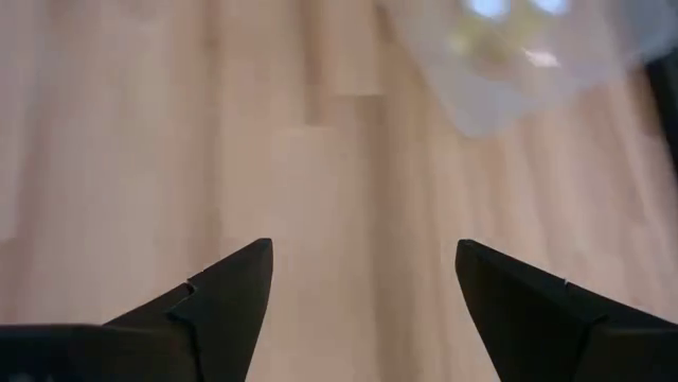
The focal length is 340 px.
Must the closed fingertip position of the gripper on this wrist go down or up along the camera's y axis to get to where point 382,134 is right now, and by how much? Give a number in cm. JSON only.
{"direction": "up", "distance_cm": 6.6}

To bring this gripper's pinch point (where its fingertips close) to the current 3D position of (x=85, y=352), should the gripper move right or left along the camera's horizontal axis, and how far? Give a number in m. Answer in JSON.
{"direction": "left", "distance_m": 0.038}

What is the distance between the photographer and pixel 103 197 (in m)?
0.248

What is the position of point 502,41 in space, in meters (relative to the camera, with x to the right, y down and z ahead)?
(0.150, -0.136, 0.308)

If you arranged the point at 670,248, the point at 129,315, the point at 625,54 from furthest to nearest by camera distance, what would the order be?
the point at 625,54
the point at 670,248
the point at 129,315

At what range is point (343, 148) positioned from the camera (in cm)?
27.3

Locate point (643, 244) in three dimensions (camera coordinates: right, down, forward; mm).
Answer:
(251, 42, 278)

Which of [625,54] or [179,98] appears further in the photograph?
[625,54]

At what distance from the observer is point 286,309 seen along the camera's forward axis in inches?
9.57

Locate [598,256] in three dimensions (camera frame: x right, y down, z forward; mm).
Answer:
(209, 51, 272)

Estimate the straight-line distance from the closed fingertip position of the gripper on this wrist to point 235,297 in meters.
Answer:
0.047

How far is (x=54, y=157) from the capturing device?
0.251m

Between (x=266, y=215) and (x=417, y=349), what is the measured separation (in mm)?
146

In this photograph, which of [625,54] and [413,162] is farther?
[625,54]

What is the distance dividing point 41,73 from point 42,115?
3.5cm

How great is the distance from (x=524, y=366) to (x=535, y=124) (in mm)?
272

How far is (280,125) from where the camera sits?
27.3 centimetres

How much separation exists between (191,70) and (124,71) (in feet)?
0.169

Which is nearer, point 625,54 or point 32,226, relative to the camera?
point 32,226

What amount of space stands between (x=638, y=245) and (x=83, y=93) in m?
0.459

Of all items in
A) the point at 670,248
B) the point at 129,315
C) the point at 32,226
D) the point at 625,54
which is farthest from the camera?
the point at 625,54

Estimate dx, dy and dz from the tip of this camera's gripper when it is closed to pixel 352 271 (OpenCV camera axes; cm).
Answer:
(0.1, 3.9, 14.3)

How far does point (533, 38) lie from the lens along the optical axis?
312 millimetres

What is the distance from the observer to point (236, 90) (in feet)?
0.905

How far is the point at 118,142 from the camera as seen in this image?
10.15 inches

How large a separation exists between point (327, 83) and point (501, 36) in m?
0.167

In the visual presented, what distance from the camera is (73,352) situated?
1.39 inches
